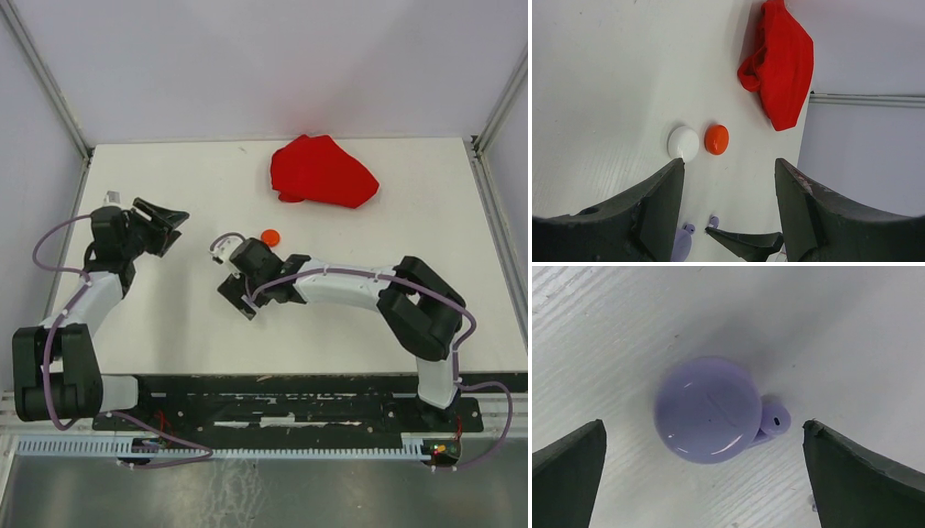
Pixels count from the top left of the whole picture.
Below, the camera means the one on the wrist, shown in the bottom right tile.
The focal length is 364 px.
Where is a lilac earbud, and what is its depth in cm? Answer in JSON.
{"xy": [776, 419], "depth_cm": 17.0}
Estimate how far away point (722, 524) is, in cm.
19.4
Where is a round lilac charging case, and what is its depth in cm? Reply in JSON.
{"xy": [708, 409], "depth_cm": 15.6}
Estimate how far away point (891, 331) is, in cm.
17.6
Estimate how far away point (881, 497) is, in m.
0.084
